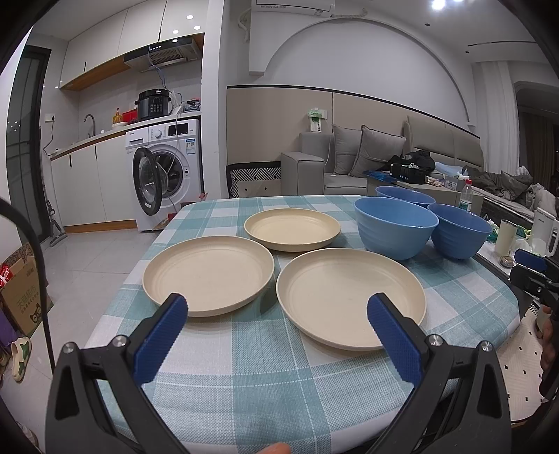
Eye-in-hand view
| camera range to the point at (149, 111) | 120 cm |
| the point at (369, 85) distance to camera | 170 cm |
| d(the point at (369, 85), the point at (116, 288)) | 271 cm |
